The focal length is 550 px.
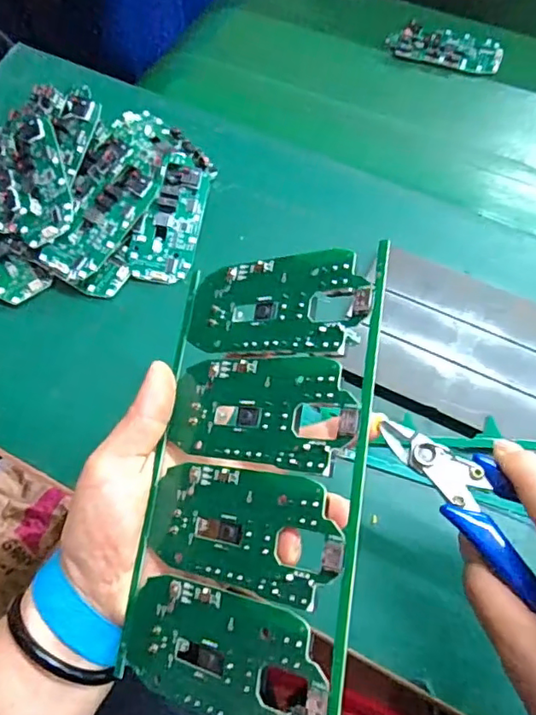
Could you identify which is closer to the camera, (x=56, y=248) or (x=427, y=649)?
(x=427, y=649)

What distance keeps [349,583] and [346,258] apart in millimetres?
126

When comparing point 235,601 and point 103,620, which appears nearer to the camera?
point 235,601

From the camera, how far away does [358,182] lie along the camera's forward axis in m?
0.427

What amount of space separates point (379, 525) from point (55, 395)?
21.9 centimetres

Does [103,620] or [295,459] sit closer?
[295,459]

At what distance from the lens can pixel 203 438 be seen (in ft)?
0.818

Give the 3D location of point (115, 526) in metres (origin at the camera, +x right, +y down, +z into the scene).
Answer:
(-0.067, 0.074, 0.243)

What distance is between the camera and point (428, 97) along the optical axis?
0.470 metres

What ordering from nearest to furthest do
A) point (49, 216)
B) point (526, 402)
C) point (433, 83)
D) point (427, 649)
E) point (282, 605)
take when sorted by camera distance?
point (282, 605)
point (427, 649)
point (526, 402)
point (49, 216)
point (433, 83)

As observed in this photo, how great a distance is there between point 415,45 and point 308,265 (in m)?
0.339

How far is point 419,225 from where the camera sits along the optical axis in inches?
15.79

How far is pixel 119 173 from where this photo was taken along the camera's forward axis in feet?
1.254

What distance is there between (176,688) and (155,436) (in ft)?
0.340

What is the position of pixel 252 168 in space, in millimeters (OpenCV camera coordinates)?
(-12, -147, 429)

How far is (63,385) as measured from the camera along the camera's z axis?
1.189 feet

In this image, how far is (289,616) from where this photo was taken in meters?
0.201

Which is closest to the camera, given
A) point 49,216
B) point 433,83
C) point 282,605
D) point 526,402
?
point 282,605

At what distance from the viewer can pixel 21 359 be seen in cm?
35.9

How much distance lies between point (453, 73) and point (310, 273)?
0.339 meters

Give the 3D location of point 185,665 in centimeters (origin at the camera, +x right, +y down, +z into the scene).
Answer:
(-3.3, 12.4, 22.3)

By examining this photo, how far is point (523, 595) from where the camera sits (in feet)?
0.721

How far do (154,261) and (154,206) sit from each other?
0.040 meters
